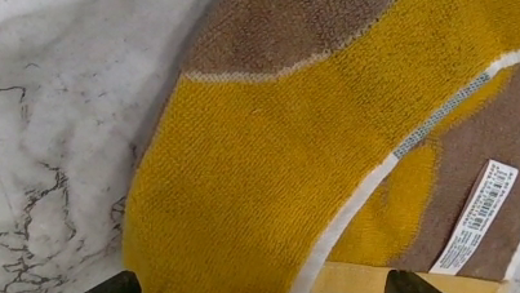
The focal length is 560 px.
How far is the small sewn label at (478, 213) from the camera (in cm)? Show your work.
Actual size: about 5.3 cm
Edges: (447, 274), (504, 164)
Size in pixels = sqrt((504 - 447)^2 + (274 - 164)^2) = 124 px
Distance = focal length * actual size / size in pixels = 560 * 5.3 / 124 = 23.9 cm
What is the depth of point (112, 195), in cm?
18.3
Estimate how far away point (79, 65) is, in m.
0.16
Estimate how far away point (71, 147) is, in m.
0.17
